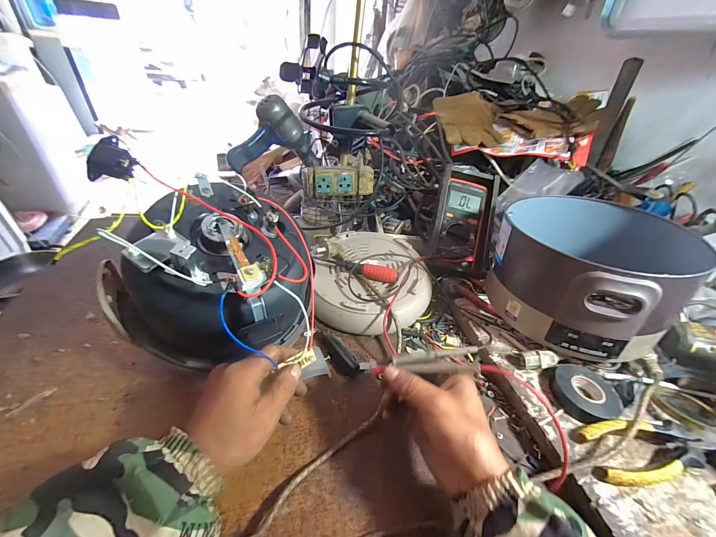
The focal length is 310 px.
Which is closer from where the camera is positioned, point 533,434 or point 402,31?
point 533,434

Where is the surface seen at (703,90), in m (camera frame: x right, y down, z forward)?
(0.696, -0.359, 0.618)

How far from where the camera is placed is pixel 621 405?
37.0 cm

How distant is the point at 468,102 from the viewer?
31.24 inches

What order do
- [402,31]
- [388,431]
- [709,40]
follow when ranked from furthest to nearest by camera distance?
[402,31] > [709,40] > [388,431]

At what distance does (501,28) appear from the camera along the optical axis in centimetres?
105.9

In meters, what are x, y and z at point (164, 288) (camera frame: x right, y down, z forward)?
(-0.178, 0.019, 0.281)

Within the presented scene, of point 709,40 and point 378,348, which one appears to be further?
point 709,40

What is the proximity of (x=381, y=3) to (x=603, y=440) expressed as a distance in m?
2.45

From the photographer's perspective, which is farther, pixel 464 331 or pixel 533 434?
pixel 464 331

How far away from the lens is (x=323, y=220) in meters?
0.69

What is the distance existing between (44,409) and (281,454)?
25.2 cm

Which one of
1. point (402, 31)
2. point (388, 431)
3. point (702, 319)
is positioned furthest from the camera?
point (402, 31)

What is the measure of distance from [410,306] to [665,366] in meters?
0.36

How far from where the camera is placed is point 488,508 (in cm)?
23.5

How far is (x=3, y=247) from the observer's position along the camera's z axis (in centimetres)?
116.5

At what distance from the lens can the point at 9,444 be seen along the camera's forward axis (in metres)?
0.29

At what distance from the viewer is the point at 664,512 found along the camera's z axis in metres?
0.30

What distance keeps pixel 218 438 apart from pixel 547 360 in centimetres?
39.9

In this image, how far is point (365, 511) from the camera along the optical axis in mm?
297

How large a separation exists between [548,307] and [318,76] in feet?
1.45

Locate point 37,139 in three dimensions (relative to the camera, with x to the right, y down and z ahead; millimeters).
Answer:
(-1533, -616, 1468)

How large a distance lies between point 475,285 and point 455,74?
666 millimetres
